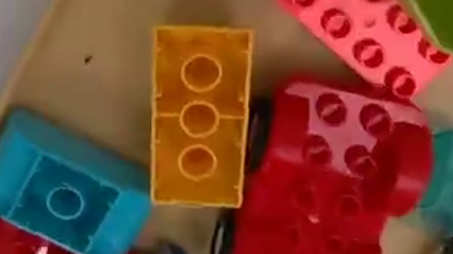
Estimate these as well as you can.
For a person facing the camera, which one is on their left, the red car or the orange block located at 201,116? The red car
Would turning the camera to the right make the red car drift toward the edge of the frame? No
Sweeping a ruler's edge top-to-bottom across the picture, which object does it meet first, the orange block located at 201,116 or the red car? The orange block
